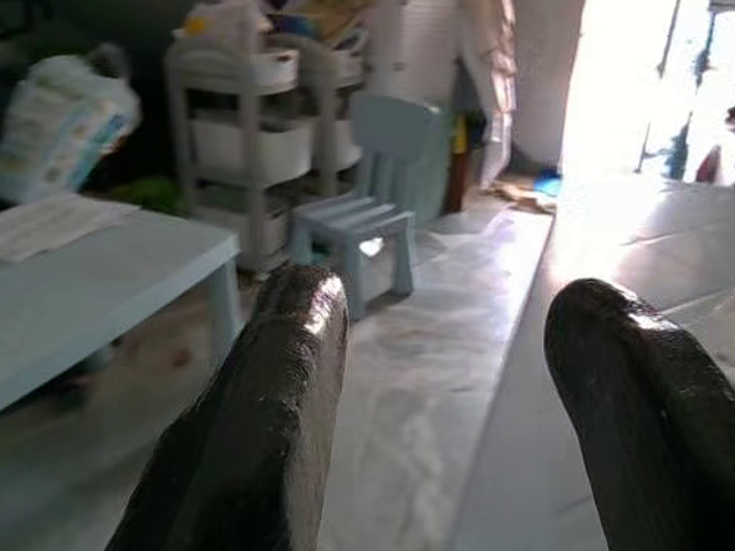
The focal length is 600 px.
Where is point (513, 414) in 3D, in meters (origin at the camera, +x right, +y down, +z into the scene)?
(0.086, 0.081, 0.350)

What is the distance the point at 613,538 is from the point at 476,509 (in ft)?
0.72

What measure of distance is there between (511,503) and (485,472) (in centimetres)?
2.3

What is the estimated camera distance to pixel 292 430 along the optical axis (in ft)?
0.21

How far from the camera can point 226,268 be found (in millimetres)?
1300

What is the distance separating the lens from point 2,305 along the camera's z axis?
1009mm

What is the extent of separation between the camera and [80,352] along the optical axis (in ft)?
3.13

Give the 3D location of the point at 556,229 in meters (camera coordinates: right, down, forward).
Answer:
(0.209, -0.052, 0.647)

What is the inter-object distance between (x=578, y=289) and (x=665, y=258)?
1.742 feet

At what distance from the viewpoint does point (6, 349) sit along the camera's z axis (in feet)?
3.01

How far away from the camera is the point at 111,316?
39.32 inches

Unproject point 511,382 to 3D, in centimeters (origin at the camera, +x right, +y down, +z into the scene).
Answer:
(9.2, 6.7, 37.7)

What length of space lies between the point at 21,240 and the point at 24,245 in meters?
0.03

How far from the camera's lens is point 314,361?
7.5 cm

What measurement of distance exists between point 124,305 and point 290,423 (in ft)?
3.40

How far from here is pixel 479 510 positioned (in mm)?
288

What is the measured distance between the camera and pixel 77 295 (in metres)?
1.05
